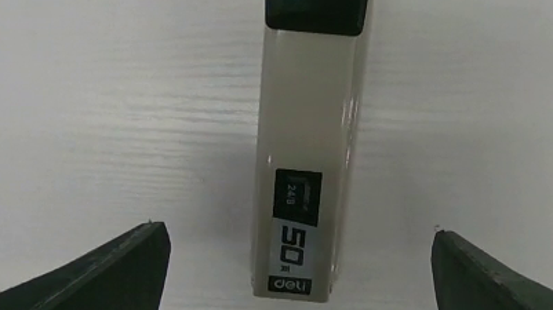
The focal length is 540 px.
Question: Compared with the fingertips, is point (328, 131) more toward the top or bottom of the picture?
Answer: top

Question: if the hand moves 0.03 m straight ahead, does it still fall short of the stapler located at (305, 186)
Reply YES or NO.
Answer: NO

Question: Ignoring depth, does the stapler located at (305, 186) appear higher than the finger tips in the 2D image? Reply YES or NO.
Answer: YES

